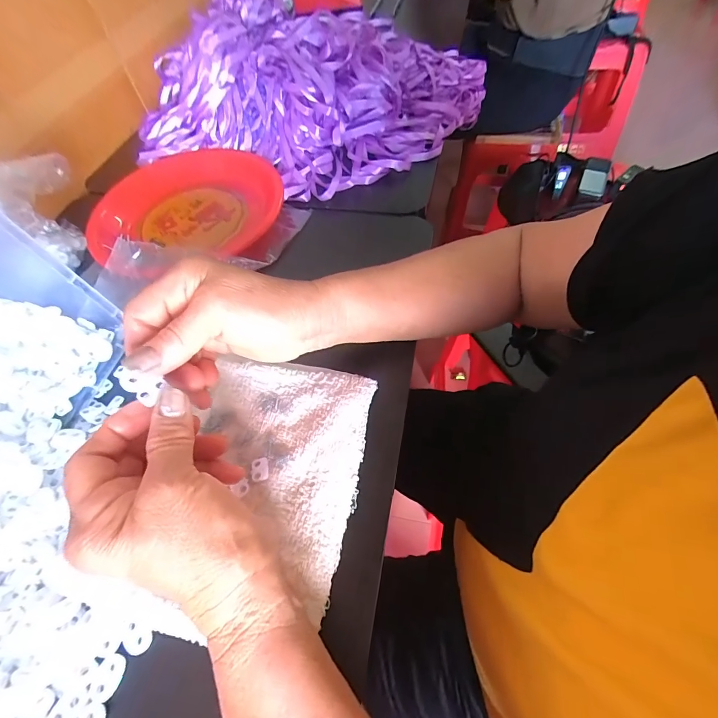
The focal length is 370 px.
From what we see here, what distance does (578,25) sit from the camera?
82.3 cm

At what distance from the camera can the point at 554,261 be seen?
11.59 inches

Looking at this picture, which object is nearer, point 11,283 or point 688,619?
point 688,619

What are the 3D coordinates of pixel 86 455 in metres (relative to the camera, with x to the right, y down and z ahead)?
(-0.144, 0.051, 0.192)

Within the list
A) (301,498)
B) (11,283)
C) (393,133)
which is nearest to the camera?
(301,498)

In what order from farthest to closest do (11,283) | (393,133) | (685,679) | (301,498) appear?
(393,133) → (11,283) → (301,498) → (685,679)

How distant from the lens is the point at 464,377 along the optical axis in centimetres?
114.3

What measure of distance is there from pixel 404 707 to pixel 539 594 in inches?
9.99

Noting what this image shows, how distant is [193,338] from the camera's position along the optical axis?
22.0 cm

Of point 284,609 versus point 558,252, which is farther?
point 558,252

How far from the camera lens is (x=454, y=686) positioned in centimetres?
33.9

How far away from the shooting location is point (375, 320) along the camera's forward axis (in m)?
0.28

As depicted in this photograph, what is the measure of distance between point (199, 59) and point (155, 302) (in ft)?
1.39

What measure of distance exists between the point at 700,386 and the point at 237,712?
0.26 meters

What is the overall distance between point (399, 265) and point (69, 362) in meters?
0.31

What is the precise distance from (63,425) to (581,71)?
127.3 centimetres

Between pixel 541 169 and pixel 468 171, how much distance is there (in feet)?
1.37

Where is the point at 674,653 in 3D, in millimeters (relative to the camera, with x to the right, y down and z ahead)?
(128, 119, 148)

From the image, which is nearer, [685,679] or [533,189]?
[685,679]

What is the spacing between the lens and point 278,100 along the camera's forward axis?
47.3 cm

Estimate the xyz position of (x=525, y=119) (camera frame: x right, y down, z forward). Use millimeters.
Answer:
(476, -684, 1041)

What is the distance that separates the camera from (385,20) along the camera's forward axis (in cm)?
72.0

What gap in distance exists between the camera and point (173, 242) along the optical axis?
17.30 inches
